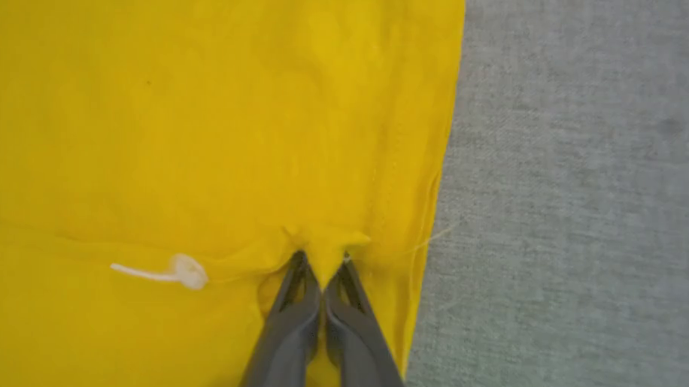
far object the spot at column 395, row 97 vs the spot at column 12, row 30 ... The spot at column 12, row 30.
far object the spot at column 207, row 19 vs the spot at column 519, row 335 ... The spot at column 207, row 19.
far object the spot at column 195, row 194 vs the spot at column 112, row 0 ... The spot at column 112, row 0.
